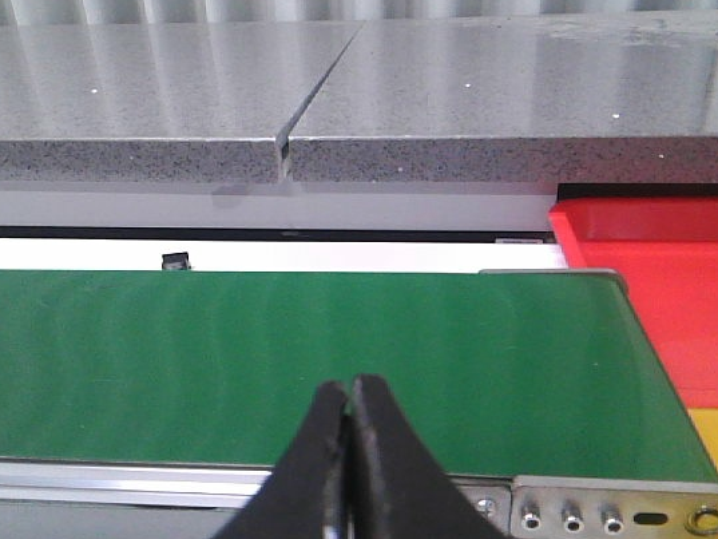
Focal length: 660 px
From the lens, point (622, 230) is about 53.6 centimetres away.
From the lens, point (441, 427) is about 26.9 centimetres away.
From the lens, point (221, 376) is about 30.2 centimetres away.
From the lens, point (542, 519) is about 24.5 centimetres away.
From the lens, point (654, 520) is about 24.3 centimetres away.
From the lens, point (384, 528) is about 7.2 centimetres away.
